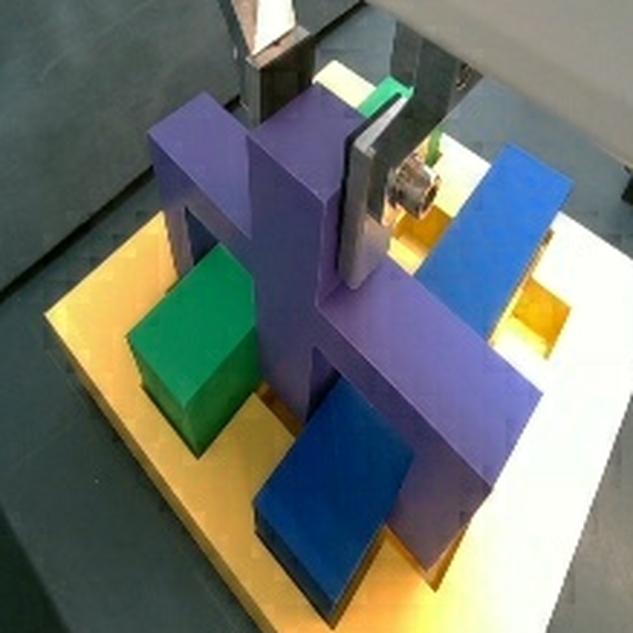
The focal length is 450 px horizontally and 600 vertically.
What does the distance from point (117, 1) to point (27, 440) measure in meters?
0.23

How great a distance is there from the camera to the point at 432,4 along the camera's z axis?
66mm

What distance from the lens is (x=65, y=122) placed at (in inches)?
11.56

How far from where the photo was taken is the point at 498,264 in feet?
0.69

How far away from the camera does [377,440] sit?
0.17 meters

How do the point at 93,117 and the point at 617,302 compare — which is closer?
the point at 617,302

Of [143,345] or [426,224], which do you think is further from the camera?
[426,224]

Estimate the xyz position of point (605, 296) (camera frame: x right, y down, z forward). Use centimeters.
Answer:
(15.0, -0.8, 24.3)

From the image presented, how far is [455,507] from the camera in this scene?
0.462 feet

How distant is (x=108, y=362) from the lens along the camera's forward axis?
0.21 metres

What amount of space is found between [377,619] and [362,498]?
38 mm

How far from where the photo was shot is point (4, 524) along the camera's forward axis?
0.22 metres

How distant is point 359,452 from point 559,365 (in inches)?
4.57

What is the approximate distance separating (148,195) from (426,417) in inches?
10.53

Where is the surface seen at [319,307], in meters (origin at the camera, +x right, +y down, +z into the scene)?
(0.001, -0.002, 0.144)

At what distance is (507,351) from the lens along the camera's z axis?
224 mm

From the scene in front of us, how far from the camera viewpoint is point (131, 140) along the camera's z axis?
321mm

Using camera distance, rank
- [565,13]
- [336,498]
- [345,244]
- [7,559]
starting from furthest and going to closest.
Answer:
[7,559] > [336,498] > [345,244] > [565,13]

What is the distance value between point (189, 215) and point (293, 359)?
0.07 meters

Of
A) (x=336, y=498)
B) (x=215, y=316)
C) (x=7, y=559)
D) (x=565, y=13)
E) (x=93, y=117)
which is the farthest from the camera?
(x=93, y=117)

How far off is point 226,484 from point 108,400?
0.06 meters

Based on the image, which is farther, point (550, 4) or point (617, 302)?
point (617, 302)

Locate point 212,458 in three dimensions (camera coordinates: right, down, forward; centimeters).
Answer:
(-4.4, 4.5, 19.0)
